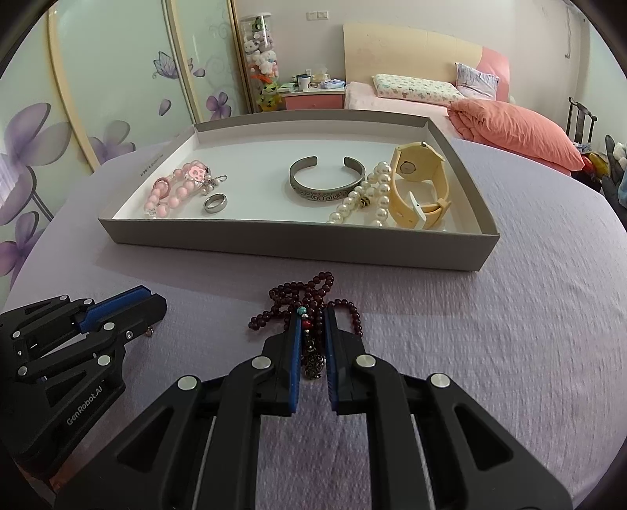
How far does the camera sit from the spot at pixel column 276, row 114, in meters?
Its depth is about 0.264 meters.
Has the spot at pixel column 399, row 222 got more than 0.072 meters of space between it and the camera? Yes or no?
yes
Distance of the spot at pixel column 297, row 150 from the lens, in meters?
0.247 meters.
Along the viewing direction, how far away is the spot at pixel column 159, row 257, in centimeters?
Roughly 16.7 centimeters.
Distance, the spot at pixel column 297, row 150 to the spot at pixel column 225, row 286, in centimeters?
Best guess: 17.3 centimeters.
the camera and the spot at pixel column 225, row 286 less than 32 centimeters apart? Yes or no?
yes
